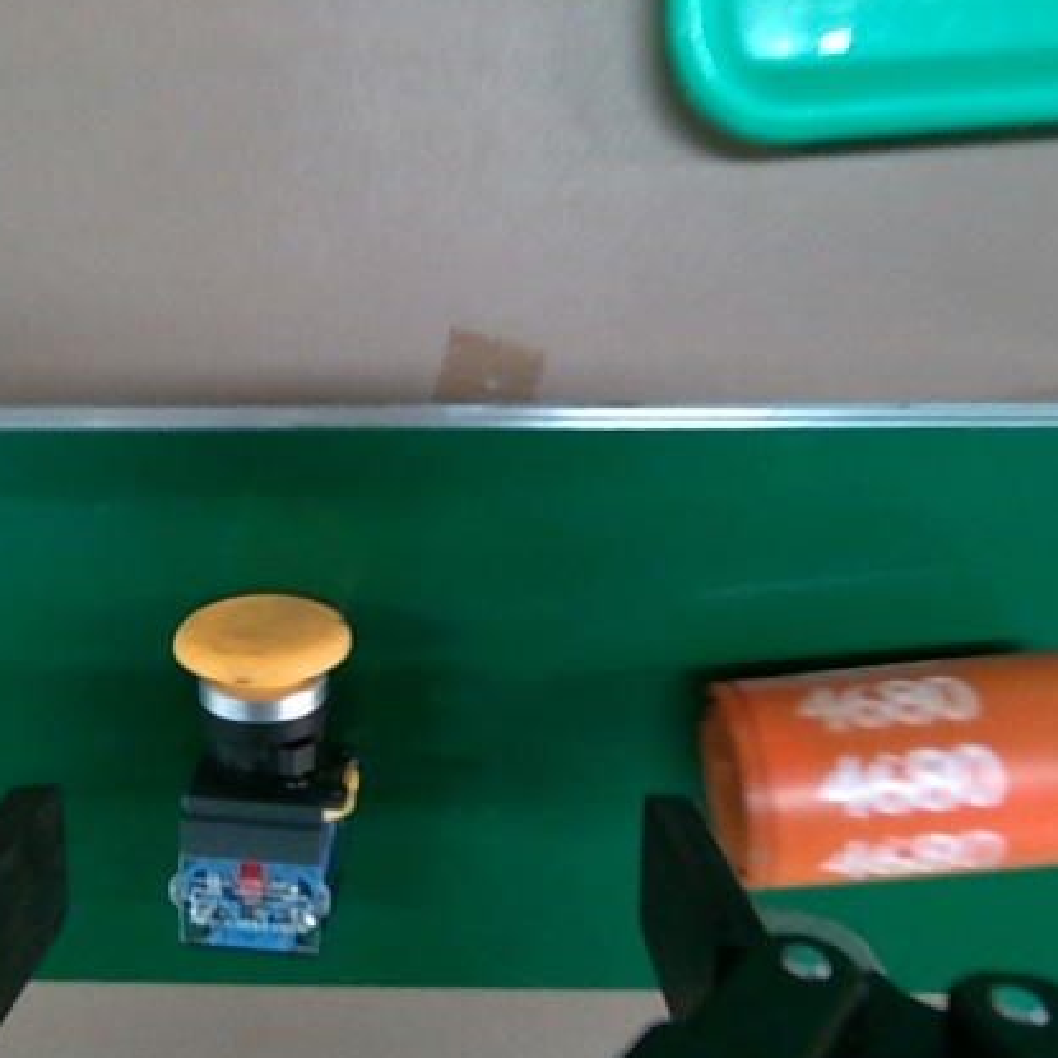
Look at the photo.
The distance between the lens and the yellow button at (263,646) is 21 centimetres.
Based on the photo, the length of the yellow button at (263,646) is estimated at 4 centimetres.
